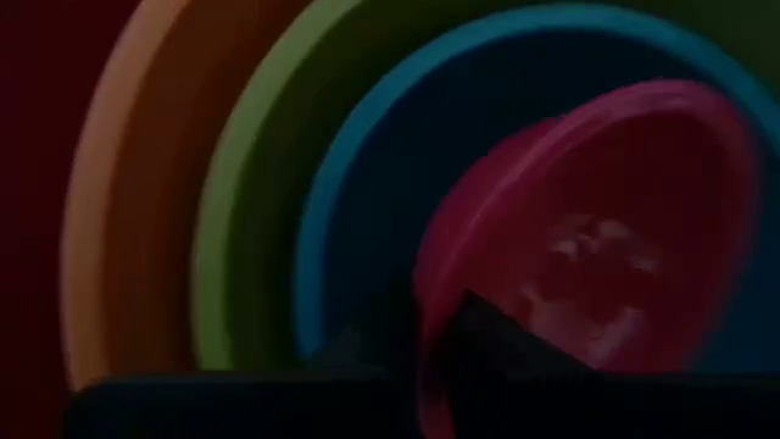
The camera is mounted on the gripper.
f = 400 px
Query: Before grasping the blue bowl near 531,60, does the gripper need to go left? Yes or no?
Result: No
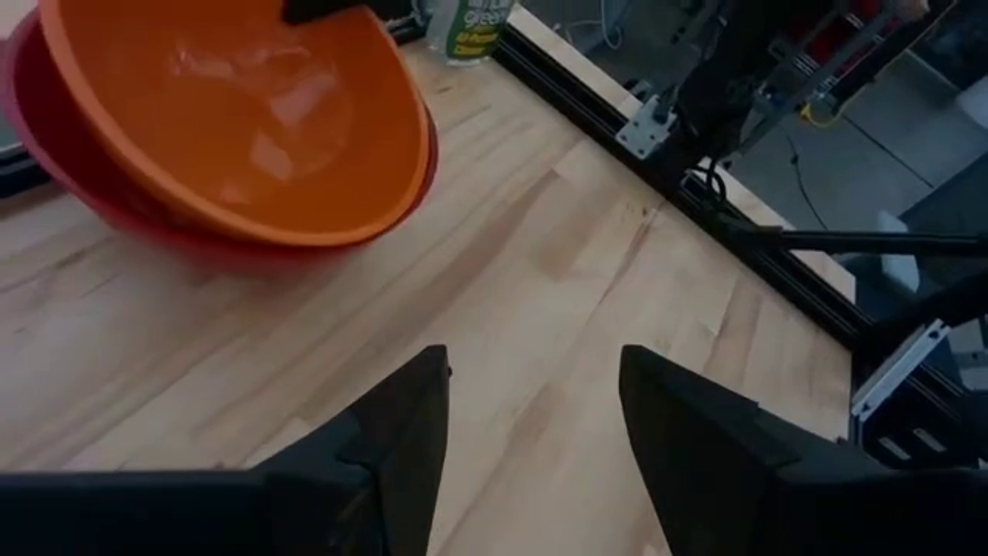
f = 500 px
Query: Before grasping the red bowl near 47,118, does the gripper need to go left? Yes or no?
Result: Yes
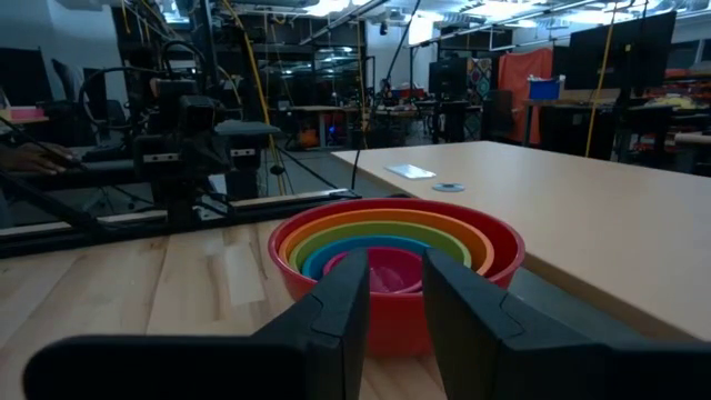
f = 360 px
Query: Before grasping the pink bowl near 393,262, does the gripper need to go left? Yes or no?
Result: No
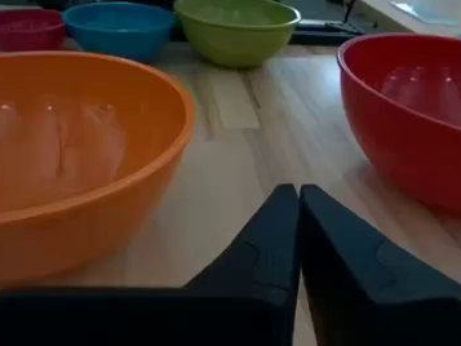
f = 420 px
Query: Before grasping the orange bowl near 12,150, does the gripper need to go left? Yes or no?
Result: Yes
